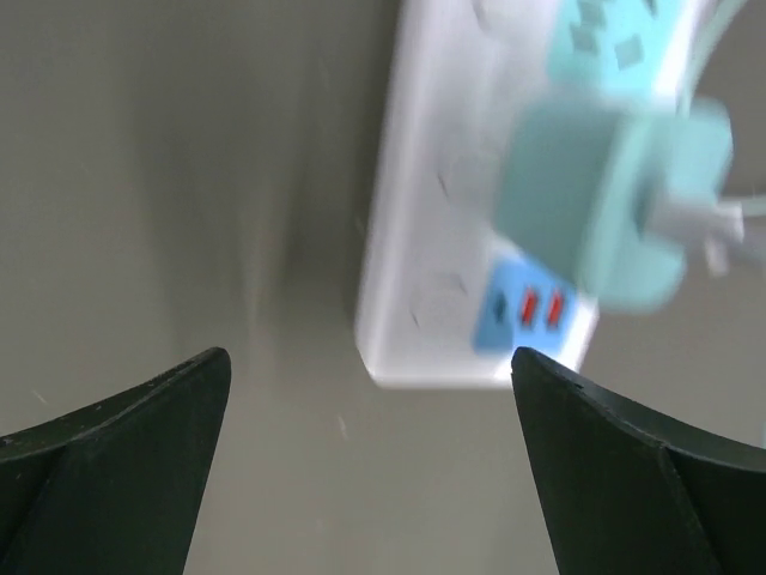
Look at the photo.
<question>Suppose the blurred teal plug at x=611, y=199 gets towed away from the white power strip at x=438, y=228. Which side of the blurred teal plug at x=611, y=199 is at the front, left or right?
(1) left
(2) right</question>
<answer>2</answer>
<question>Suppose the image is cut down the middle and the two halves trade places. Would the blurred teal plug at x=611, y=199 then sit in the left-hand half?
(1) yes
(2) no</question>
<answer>1</answer>
